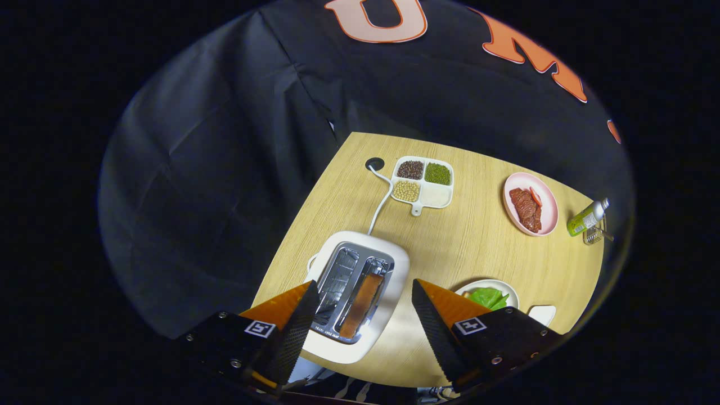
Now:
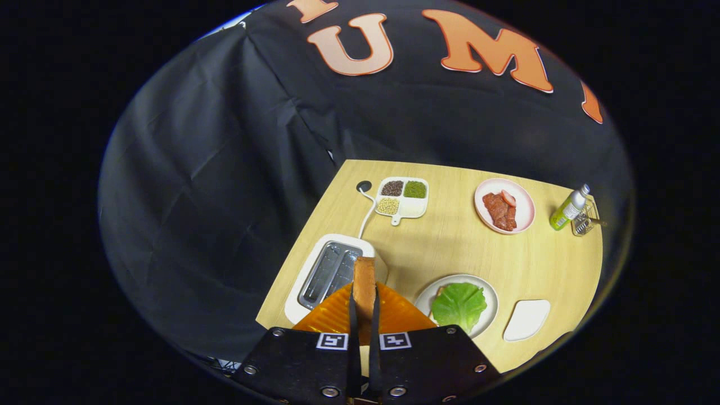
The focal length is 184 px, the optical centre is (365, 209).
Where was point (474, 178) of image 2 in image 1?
[499, 167]
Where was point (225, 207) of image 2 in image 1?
[208, 186]
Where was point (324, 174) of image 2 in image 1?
[324, 147]
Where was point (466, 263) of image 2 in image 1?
[491, 264]
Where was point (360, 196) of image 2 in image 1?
[371, 175]
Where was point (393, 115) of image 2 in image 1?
[413, 88]
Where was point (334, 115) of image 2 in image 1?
[341, 84]
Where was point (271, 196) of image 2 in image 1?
[262, 171]
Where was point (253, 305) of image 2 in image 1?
[245, 296]
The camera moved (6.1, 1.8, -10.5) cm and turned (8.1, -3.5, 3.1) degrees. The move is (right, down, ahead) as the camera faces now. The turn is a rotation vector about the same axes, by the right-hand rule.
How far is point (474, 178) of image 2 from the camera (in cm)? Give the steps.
In image 1: (499, 167)
Lens distortion: too large to triangulate
Estimated depth ≈ 55.7 cm
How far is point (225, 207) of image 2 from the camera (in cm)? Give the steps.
In image 1: (208, 186)
Lens distortion: too large to triangulate
Estimated depth ≈ 62.8 cm
